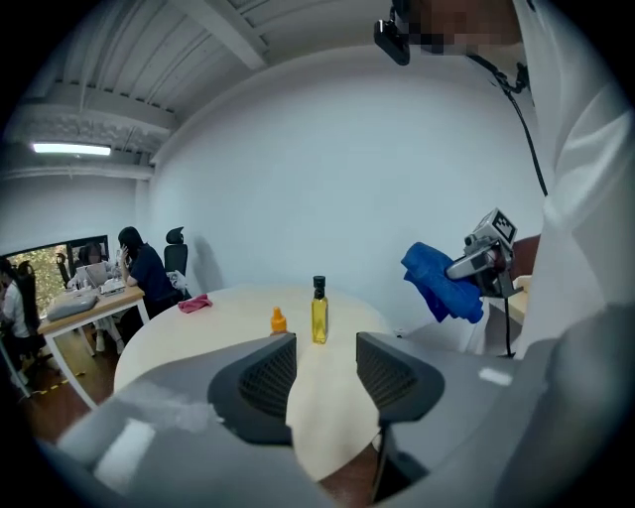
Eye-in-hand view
more distant of the spot at pixel (202, 191) / the spot at pixel (359, 148):
the spot at pixel (202, 191)
camera range to the spot at pixel (446, 165):
694 mm
distance between the spot at pixel (202, 191) and the spot at pixel (280, 230):
1070 mm
nearest to cam (the spot at pixel (225, 282)|the spot at pixel (292, 262)):
the spot at pixel (292, 262)
3D dist the spot at pixel (292, 262) to the spot at pixel (214, 204):
984 mm
